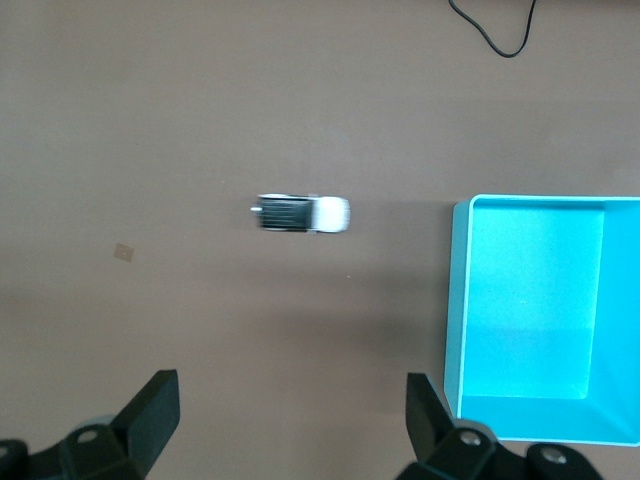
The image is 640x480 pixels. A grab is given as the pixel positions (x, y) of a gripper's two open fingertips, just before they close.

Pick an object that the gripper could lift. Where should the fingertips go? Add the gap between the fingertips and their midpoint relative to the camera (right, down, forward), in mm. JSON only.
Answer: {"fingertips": [[298, 237], [300, 190]], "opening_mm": 69, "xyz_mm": [-33, -40, 569]}

